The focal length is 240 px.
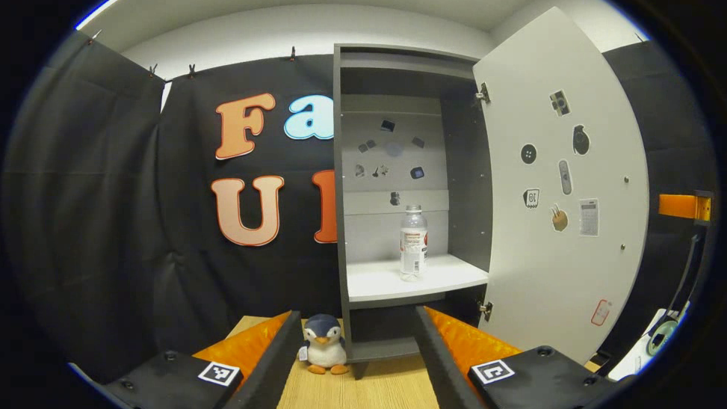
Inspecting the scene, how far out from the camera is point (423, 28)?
1048mm

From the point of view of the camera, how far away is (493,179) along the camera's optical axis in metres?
0.492

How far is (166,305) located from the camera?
664mm

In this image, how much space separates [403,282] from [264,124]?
88.0 cm

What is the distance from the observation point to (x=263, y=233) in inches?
35.50

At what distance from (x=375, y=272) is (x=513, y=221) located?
38.1 cm

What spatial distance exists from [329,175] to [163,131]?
88.2cm

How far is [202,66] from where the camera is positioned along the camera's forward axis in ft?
2.838

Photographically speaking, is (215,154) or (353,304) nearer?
(353,304)

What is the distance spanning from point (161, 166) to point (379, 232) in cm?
102.3

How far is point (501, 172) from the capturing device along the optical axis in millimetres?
457

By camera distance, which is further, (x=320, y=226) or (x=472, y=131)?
(x=320, y=226)

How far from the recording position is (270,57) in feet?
3.031

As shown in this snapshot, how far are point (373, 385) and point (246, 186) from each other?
36.65 inches

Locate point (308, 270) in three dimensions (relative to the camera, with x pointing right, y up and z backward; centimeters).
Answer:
(-22.1, -30.5, -92.2)

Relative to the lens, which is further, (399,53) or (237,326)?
(237,326)

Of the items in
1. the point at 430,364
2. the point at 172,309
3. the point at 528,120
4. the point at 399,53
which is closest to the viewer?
the point at 430,364

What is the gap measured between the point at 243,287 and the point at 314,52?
52.38 inches

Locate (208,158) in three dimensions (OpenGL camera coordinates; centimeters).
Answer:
(-69.0, 23.6, -88.3)

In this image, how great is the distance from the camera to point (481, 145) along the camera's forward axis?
0.543 metres

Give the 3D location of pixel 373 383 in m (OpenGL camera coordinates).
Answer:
(0.036, -0.577, -0.498)

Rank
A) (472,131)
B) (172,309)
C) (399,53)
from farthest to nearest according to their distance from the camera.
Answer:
(172,309) → (472,131) → (399,53)

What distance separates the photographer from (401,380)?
498 mm
